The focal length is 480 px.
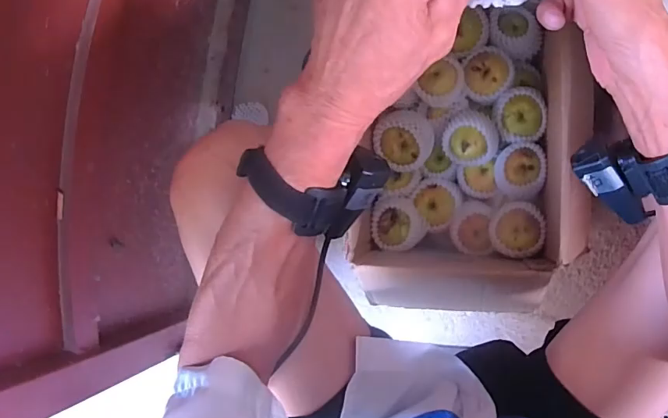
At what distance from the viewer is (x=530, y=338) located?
753 millimetres

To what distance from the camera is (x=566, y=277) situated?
29.12 inches

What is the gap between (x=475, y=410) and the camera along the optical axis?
45.3cm

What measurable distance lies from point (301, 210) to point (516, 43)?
1.570ft

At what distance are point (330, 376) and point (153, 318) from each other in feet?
1.30

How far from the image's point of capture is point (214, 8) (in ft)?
2.77

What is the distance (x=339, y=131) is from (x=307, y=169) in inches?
1.21

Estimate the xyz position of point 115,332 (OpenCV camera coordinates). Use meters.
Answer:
(-0.322, 0.176, 0.624)

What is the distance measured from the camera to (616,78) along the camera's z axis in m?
0.24

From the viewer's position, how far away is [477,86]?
0.64 m

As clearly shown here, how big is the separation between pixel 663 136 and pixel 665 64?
4.7 cm

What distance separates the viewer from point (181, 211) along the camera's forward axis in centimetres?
38.0

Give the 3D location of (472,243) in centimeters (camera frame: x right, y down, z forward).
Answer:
(20.1, 5.2, 67.8)

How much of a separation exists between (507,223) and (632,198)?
337 mm

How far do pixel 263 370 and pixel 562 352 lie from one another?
0.30 meters

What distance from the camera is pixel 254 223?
316 millimetres

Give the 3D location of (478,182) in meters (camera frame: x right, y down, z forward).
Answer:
(0.214, -0.039, 0.688)

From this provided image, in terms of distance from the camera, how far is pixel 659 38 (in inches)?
8.05
